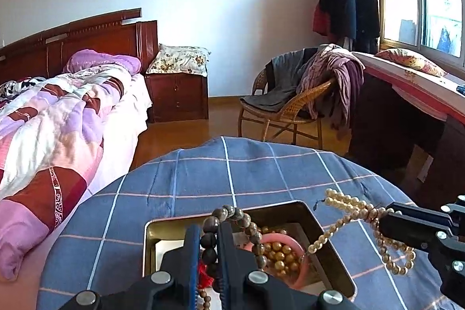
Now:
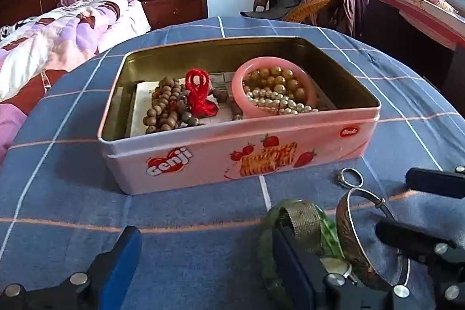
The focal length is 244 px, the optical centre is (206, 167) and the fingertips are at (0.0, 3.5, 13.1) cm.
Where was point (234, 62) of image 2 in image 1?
[241, 224]
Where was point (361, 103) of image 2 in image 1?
[341, 281]
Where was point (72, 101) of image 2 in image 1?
[95, 252]
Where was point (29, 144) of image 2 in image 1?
[62, 292]
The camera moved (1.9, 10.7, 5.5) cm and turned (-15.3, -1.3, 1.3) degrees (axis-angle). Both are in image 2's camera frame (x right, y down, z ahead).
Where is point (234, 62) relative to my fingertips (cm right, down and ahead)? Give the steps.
Same point in image 1: (241, 224)
Lens distortion: too large to triangulate
Depth: about 25.1 cm
Right of the camera: about 3.2 cm
Down from the camera: about -11.7 cm
Offset = (right, down, depth) - fingertips = (3.2, -11.7, 25.1) - (0.0, 3.5, 13.1) = (3.2, -15.2, 12.0) cm
Between the fingers? no
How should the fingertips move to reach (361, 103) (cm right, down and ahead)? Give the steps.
Same point in image 1: (341, 281)
Lens distortion: too large to triangulate
Depth: about 16.0 cm
Right of the camera: about 12.4 cm
Down from the camera: about -5.1 cm
Offset = (right, down, depth) - fingertips = (12.4, -5.1, 16.0) - (0.0, 3.5, 13.1) = (12.4, -8.6, 2.9) cm
Between the fingers? no
